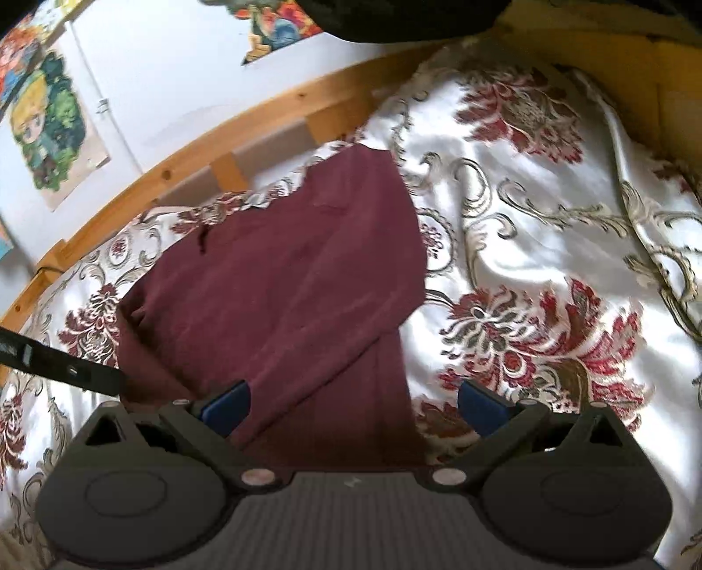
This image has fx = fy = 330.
### How distant is the white wall located at x=184, y=65 from the bedspread located at x=526, y=245 (cm)? Round it.
approximately 65 cm

### The bedspread located at x=526, y=245 is how far from the camera (cm)? Round it.
approximately 23 cm

### In terms of distance to the camera, which is greater: the spot at x=612, y=401 or the white wall located at x=184, y=65?
the white wall located at x=184, y=65

### which one closer to camera, the spot at x=409, y=97 or the wooden bed rail located at x=210, y=145?
the spot at x=409, y=97

### Determine whether the spot at x=95, y=311 is positioned farther from the camera than the spot at x=571, y=322. True or false?
true

### Need depth of the spot at x=565, y=245 from the camera. Use cm. Round it.
approximately 21 cm

### Which is farther out, the spot at x=556, y=378 or the spot at x=610, y=331?
the spot at x=556, y=378

